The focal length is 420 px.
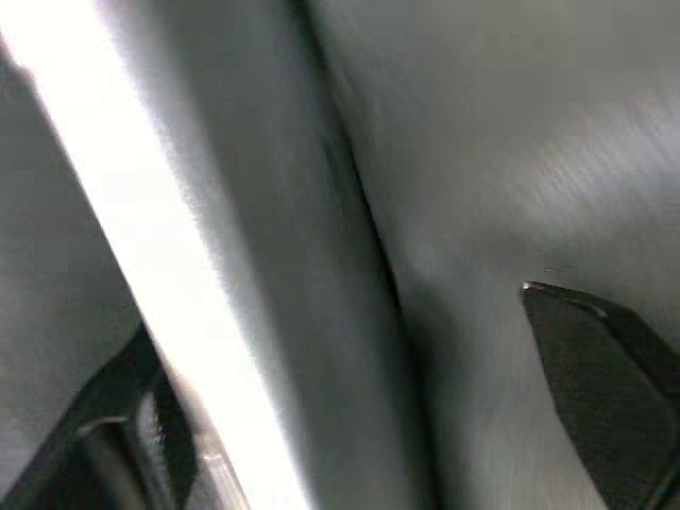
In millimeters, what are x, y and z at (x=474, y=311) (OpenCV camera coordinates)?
(39, 16, 122)

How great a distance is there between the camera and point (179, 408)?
0.227 ft

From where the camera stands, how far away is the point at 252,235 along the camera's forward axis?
7.2 cm

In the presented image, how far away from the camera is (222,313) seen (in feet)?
0.221

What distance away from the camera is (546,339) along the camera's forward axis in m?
0.090

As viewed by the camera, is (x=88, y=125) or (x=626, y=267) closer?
(x=88, y=125)

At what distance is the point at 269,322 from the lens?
0.071 meters

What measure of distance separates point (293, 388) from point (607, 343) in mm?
55

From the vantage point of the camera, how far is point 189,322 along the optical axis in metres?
0.067

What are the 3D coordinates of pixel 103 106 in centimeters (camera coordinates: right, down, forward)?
(-3.5, -2.2, 6.1)

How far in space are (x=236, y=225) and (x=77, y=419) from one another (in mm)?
37

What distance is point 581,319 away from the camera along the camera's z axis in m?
0.078

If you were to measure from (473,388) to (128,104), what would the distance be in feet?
0.381

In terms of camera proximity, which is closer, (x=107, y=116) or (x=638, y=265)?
(x=107, y=116)

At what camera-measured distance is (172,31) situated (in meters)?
0.066

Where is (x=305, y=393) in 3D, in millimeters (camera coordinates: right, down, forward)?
(-6, 25, 76)

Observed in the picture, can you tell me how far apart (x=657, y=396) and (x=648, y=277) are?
3.8cm

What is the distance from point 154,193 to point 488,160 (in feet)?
0.263

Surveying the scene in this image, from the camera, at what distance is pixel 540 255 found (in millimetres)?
101

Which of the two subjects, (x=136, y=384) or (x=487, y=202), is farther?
(x=487, y=202)
